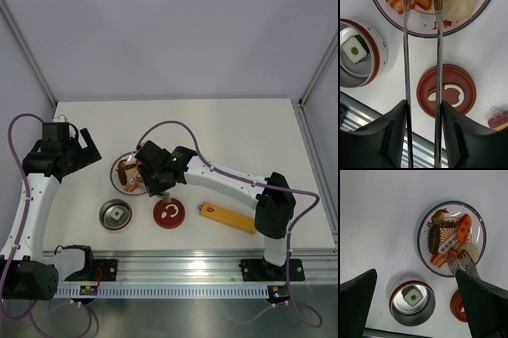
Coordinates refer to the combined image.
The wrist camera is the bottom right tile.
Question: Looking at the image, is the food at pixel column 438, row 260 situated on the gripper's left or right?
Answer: right

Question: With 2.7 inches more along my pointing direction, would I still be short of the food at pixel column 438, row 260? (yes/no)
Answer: yes

